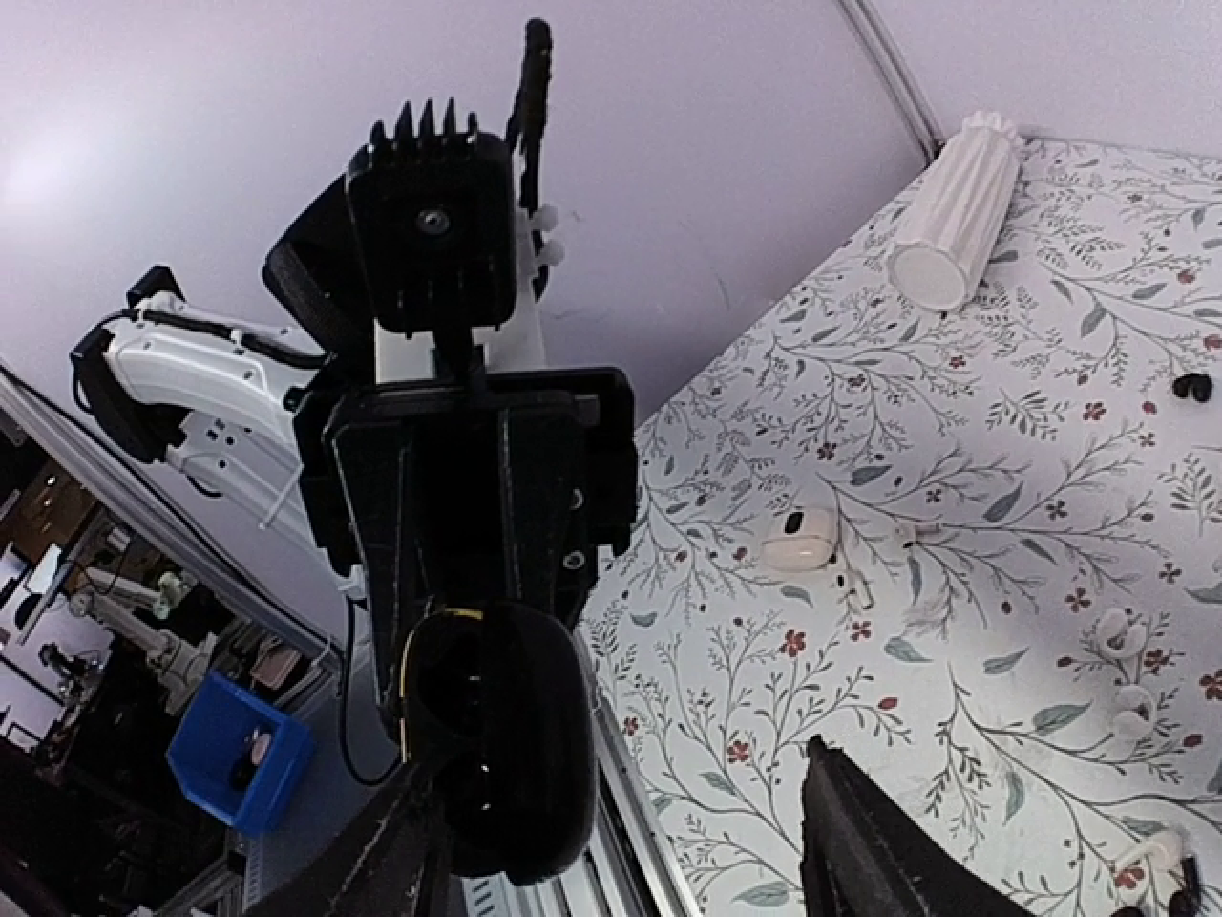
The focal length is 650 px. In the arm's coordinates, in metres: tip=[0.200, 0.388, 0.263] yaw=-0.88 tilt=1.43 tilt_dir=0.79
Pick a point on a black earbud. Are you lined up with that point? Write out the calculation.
Black earbud: pixel (1180, 390)
Spot straight below the gripper: below the image
Error right in the image ≈ 0.250 m
Error up in the image ≈ 0.213 m
Image right, in the arm's axes = (cos(yaw), sin(yaw)) = (cos(-0.88), sin(-0.88)) = (0.637, -0.771)
Image up, in the arm's axes = (-sin(yaw), cos(yaw)) = (0.771, 0.637)
Move = error right * image right + error up * image up = 0.250 * (0.637, -0.771) + 0.213 * (0.771, 0.637) = (0.323, -0.057) m
Goal = tip + move = (0.200, 0.388) + (0.323, -0.057) = (0.523, 0.331) m
Distance to move = sqrt(0.323^2 + (-0.057)^2) = 0.328 m
Lined up (within 0.02 m)? 0.328 >= 0.02, so no
